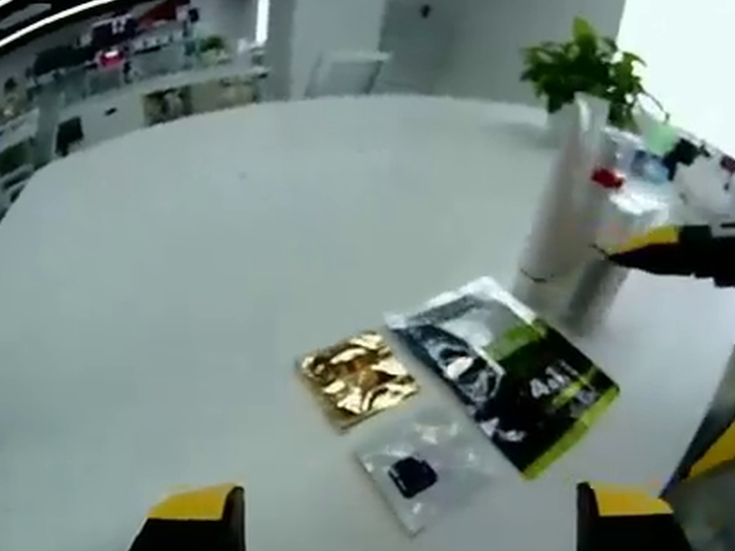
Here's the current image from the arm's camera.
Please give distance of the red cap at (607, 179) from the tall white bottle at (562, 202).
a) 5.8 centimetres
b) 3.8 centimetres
a
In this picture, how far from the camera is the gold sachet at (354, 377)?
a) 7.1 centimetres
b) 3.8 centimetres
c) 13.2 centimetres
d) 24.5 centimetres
d
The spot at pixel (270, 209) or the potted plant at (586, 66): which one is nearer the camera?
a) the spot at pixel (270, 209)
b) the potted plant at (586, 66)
a
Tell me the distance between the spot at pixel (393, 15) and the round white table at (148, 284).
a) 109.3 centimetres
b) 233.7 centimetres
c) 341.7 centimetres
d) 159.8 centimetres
c
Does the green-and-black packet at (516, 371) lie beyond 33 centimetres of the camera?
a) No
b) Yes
a
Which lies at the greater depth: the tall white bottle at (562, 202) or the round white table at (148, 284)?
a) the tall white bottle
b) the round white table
b
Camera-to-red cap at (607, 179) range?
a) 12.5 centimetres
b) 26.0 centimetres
b
